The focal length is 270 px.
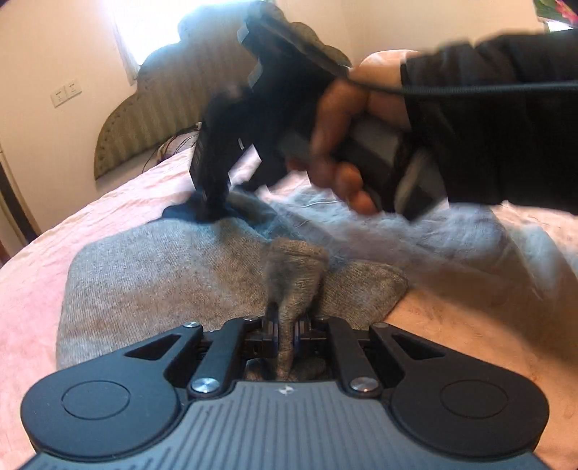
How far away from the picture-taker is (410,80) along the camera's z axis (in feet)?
0.360

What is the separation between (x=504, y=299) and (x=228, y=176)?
0.216 meters

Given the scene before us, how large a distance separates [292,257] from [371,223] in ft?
0.333

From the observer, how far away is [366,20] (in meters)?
1.604

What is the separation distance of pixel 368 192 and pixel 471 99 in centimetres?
8.1

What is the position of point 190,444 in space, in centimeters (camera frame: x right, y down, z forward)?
(-1.8, 3.9, 3.9)

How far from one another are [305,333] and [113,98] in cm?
154.5

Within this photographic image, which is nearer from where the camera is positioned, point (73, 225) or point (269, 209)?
point (269, 209)

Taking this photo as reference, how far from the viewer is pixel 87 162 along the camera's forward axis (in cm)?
108.8

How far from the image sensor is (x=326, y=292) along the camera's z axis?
0.478 feet

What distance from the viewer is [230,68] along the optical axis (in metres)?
1.361

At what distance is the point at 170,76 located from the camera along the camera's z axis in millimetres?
1183

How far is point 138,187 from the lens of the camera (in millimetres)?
545

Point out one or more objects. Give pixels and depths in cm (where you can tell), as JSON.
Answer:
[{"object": "padded headboard", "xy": [169, 105], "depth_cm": 124.6}, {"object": "grey knitted garment", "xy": [162, 267]}, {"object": "fluffy pale blue garment", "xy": [415, 246], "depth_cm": 17.8}]

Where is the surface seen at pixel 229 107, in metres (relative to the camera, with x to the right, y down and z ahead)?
(-0.036, -0.086, 0.157)

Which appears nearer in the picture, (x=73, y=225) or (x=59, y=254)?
(x=59, y=254)

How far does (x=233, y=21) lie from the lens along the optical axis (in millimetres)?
1239

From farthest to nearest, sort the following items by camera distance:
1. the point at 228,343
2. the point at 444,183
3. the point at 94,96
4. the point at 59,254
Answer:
the point at 94,96
the point at 59,254
the point at 444,183
the point at 228,343
